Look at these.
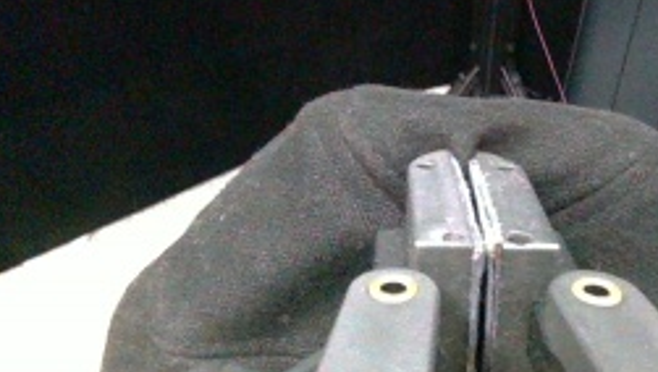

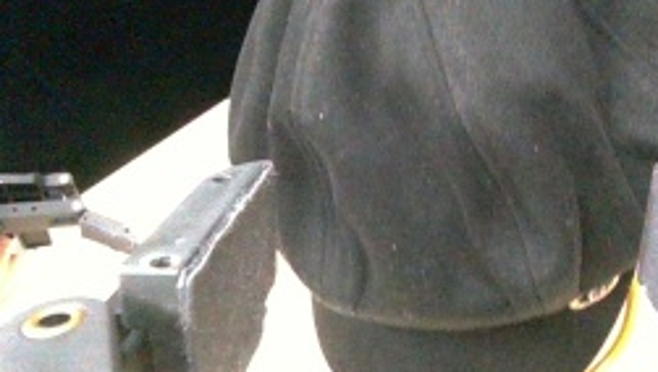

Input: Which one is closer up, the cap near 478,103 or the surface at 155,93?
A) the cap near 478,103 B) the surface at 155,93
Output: A)
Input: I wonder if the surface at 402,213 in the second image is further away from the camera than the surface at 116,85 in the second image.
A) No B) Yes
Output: A)
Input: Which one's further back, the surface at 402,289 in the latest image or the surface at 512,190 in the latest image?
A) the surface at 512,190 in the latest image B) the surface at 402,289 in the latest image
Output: B)
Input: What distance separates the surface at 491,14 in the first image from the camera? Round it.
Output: 4 ft
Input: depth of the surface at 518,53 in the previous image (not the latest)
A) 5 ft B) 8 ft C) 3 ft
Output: A)
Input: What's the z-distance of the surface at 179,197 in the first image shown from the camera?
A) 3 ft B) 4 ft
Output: B)
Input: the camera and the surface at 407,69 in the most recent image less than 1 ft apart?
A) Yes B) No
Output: A)
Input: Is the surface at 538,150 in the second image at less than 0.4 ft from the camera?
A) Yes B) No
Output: B)
